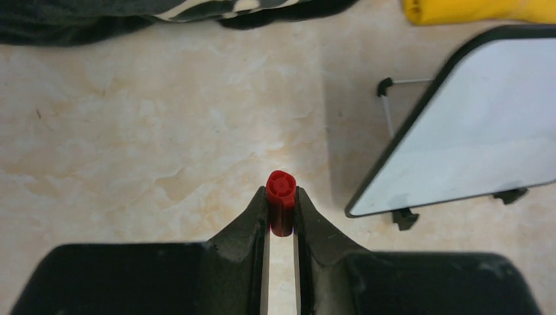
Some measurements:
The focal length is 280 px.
Determine whether the spot at (283, 167) or the spot at (532, 65) is closer to the camera.
=> The spot at (532, 65) sits closer.
ok so the spot at (109, 53) and the spot at (69, 33), which one is further away from the camera in this shot
=> That's the spot at (109, 53).
How far is the spot at (533, 152) from me, looking through this camera?
=> I'd say 25.4 cm.
Which is more close to camera, the spot at (317, 214) or the spot at (64, 203)?
=> The nearer one is the spot at (317, 214).
how far between the spot at (64, 203) and the spot at (109, 53)
=> Straight line: 14.3 cm.
Between the spot at (69, 33) and the spot at (533, 152), what's the distance?
=> Roughly 41.0 cm in a straight line.
